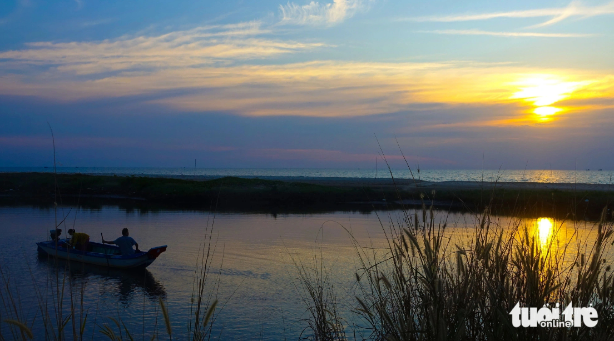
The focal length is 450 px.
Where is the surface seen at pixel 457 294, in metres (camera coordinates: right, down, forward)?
(1.02, 0.84, 3.04)

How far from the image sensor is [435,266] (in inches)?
103

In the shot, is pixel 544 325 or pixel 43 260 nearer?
pixel 544 325

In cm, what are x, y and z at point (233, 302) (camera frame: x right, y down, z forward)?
(-163, 295, 1008)

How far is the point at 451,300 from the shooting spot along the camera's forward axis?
9.20ft

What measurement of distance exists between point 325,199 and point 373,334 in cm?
2969

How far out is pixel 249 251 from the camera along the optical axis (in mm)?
15242

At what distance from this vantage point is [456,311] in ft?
9.34

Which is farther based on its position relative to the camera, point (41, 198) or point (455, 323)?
point (41, 198)

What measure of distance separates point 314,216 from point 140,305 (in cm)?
1615

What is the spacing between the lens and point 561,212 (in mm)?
25531

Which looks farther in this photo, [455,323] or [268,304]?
[268,304]

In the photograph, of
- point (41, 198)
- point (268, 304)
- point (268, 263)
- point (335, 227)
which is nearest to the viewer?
point (268, 304)

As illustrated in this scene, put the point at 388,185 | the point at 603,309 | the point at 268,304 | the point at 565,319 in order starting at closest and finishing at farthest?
the point at 565,319
the point at 603,309
the point at 268,304
the point at 388,185

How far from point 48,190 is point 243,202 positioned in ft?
54.7

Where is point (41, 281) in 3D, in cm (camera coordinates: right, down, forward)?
(-701, 293, 1194)

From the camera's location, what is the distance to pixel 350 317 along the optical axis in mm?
8625

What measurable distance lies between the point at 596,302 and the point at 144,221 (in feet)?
72.9

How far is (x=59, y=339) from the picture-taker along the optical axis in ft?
9.16

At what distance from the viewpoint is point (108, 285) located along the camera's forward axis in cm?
1191

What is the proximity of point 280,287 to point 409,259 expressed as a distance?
854 cm

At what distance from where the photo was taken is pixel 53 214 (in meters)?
24.5

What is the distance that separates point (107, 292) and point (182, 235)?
290 inches
